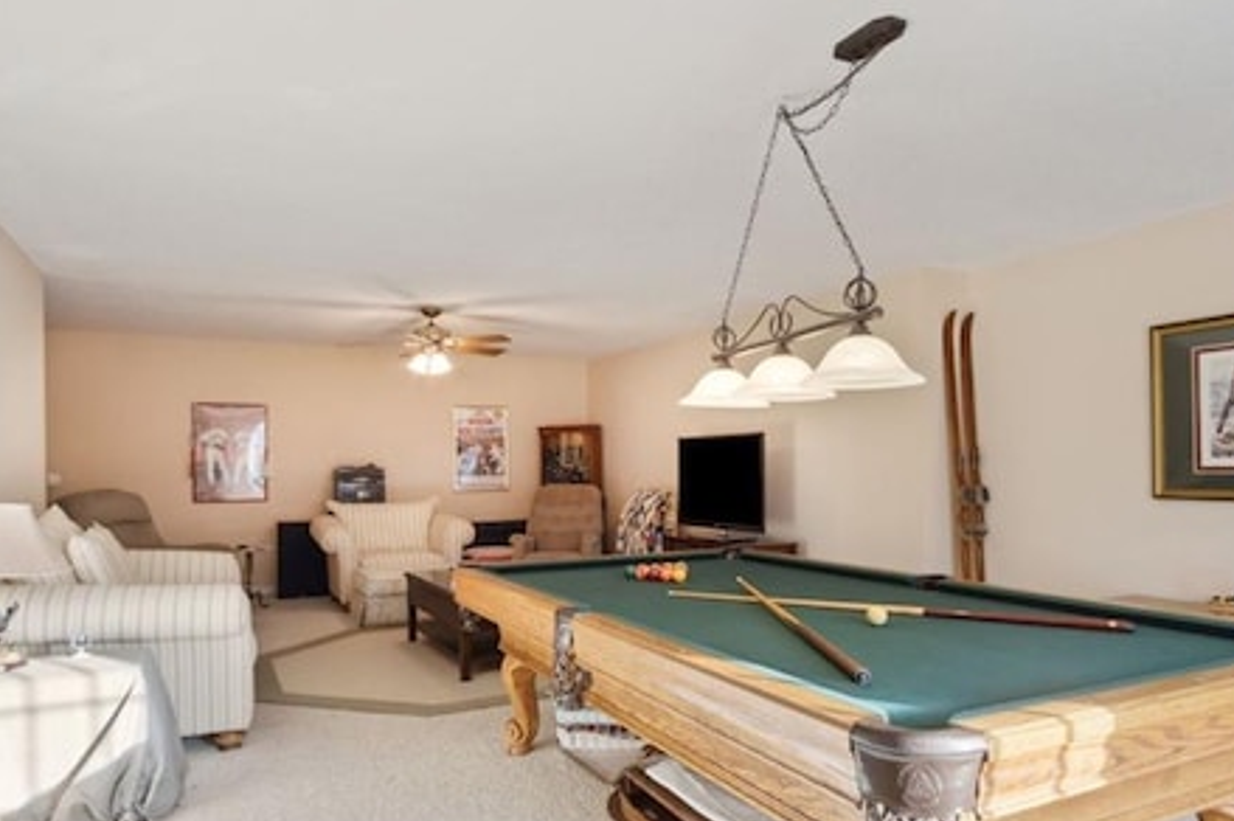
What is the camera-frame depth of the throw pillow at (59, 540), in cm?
410.2
